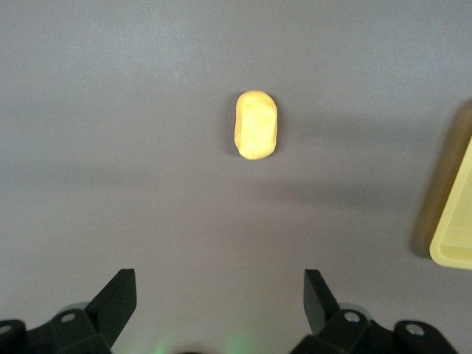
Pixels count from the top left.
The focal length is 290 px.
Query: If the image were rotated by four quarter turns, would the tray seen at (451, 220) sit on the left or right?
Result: Right.
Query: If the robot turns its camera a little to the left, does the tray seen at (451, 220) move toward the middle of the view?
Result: No.
